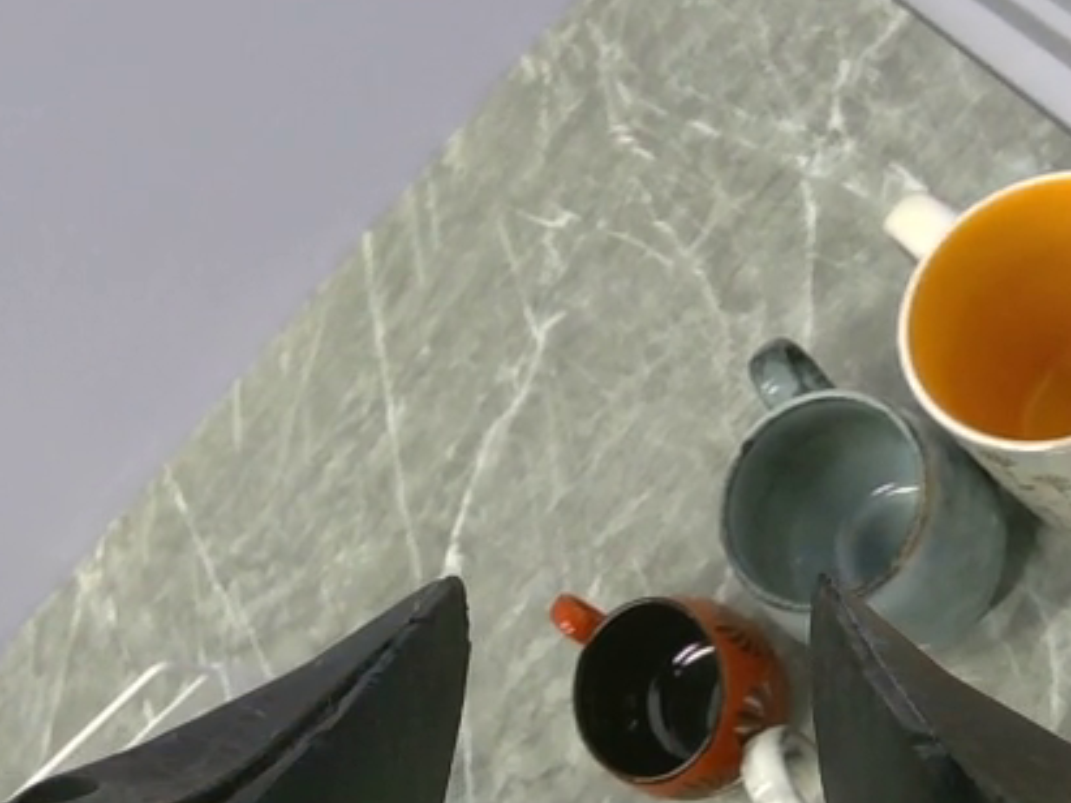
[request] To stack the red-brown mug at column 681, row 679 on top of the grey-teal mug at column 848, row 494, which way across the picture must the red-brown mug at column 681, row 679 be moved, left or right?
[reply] right
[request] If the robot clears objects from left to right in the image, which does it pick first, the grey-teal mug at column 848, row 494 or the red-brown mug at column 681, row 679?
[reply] the red-brown mug
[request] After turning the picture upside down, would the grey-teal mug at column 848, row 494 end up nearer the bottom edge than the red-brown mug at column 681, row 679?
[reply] yes
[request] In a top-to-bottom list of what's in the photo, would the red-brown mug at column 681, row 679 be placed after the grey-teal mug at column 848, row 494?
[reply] yes
